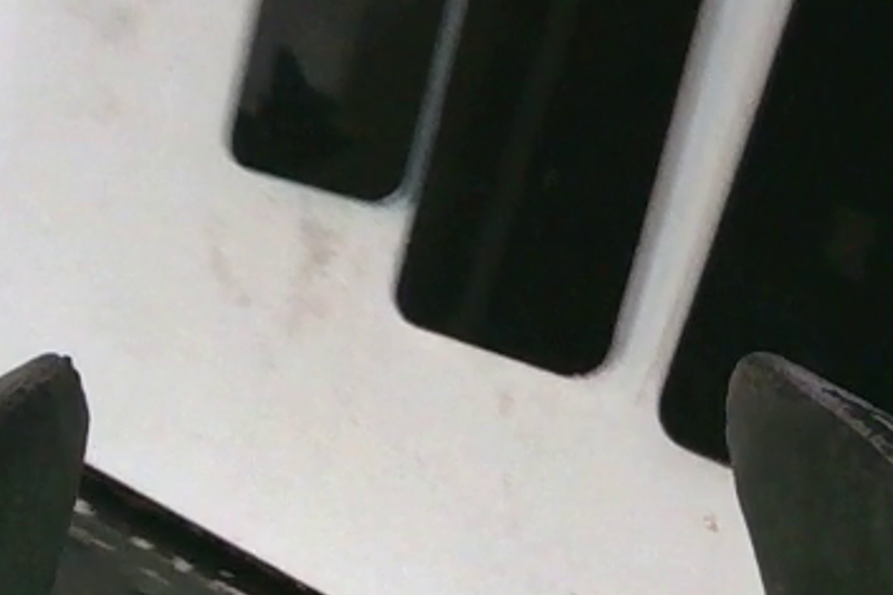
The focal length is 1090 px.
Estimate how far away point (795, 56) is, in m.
0.28
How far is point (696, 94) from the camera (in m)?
0.29
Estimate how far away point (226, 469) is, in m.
0.36
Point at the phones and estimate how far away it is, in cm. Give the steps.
Position in the image: (565, 102)
Opposite edges: (453, 68), (669, 124)
Size in pixels = sqrt((669 - 453)^2 + (124 - 68)^2) = 223 px
True size: about 6.5 cm
Distance from the camera = focal length * true size / size in pixels = 1090 * 6.5 / 223 = 31.8 cm
